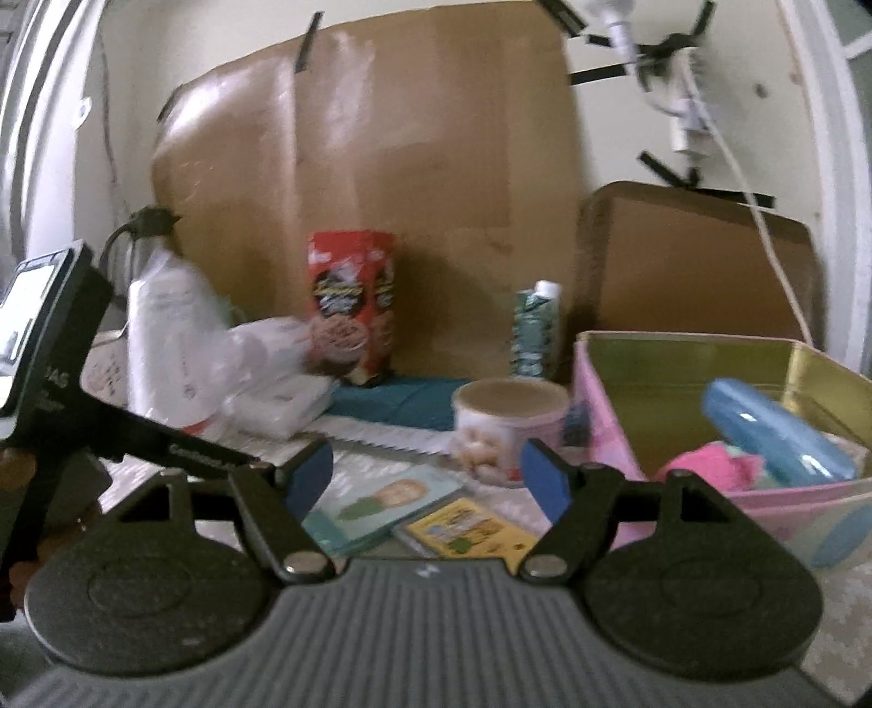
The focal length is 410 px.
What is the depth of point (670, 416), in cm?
35.0
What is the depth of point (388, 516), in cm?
22.5
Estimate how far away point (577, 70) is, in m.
0.429
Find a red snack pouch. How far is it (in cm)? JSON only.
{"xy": [349, 264], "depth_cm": 46.6}
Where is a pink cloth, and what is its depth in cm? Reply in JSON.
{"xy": [728, 472], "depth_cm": 15.1}
